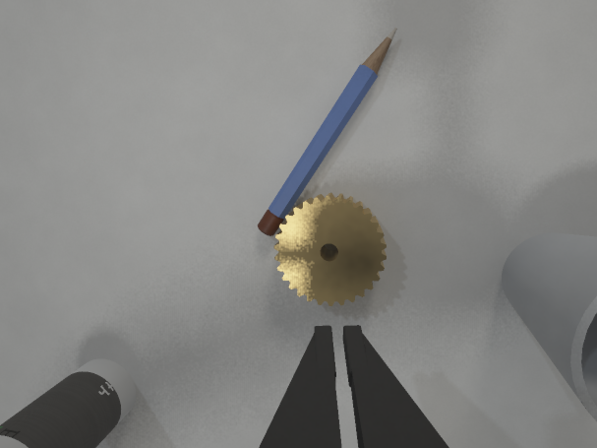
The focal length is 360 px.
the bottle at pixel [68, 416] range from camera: 19 centimetres
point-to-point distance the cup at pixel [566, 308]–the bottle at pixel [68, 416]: 23 centimetres
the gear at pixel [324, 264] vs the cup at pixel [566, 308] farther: The gear
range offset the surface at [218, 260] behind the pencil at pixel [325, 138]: 3 centimetres
